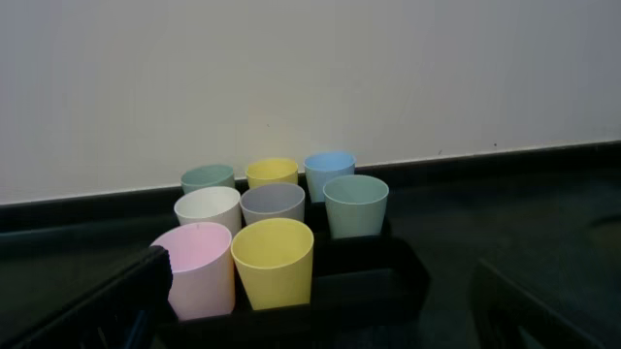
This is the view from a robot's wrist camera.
depth to the pink cup located at column 199, row 269 (centimeters)	26.2
d(the surface at column 388, row 113, the pink cup located at column 199, row 269) (centimeters)	37.2
estimated depth of the surface at column 482, row 230 (centimeters)	43.3
camera-to-surface at column 33, row 271 distance (centimeters)	41.5
estimated depth of the surface at column 168, row 144 (centimeters)	49.1
the surface at column 35, row 265 camera depth (centimeters)	42.8
the surface at column 482, row 230 distance from the surface at column 343, row 303 (centimeters)	26.6
further back: the surface at column 388, row 113 or the surface at column 343, row 303	surface at column 388, row 113
